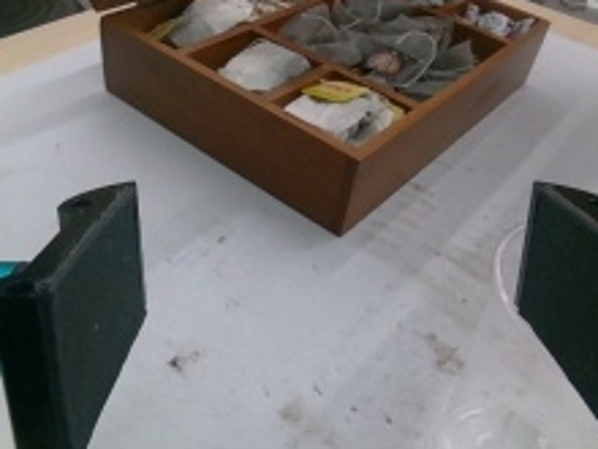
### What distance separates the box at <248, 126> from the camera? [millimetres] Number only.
311

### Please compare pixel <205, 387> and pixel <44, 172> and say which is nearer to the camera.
pixel <205, 387>

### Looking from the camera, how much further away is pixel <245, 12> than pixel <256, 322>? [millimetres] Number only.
111

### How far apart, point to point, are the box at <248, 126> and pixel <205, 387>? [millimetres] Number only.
139

